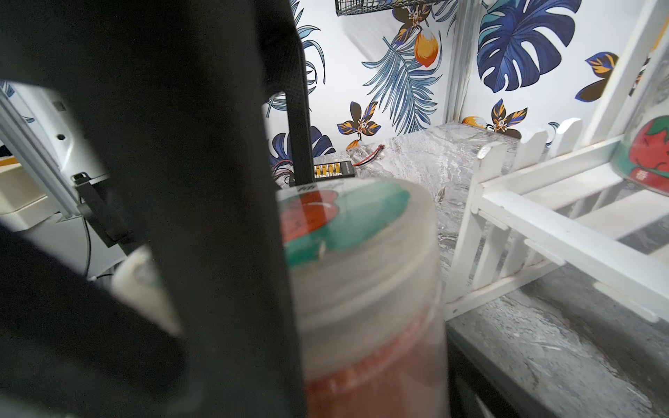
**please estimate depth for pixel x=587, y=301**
0.236 m

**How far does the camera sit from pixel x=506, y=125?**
0.604 m

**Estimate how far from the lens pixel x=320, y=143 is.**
0.667 m

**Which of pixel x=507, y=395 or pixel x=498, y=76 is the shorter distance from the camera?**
Pixel x=507, y=395

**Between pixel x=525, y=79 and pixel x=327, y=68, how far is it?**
0.461 m

